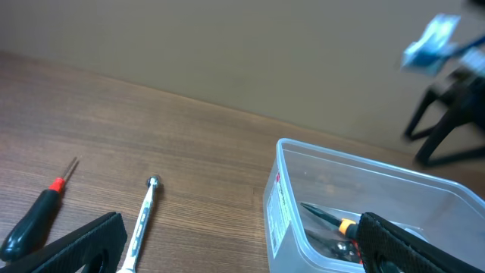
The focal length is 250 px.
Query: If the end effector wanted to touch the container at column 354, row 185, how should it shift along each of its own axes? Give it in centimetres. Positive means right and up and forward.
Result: (+16.9, -15.8, +23.3)
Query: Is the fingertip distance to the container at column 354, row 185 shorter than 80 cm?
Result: Yes
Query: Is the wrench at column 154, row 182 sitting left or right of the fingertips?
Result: left
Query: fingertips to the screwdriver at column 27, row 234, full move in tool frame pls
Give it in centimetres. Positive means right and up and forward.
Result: (-19.4, -10.3, +8.7)
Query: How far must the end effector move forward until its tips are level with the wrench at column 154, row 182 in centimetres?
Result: 18.3
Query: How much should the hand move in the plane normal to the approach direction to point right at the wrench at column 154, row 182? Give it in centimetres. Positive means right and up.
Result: (-11.3, -11.6)
